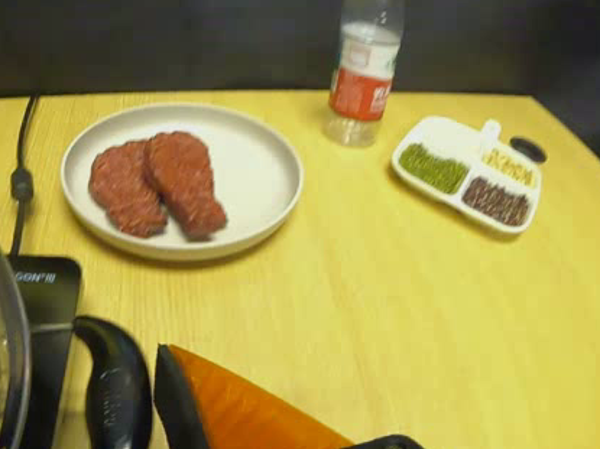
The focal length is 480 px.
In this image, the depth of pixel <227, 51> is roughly 517 mm.
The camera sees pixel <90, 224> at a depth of 308 mm.
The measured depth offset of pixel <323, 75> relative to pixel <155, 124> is 149 mm.
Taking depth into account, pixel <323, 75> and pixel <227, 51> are 133 mm apart.
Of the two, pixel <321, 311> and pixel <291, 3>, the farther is pixel <291, 3>.
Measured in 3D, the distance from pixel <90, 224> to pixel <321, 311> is 184 mm.
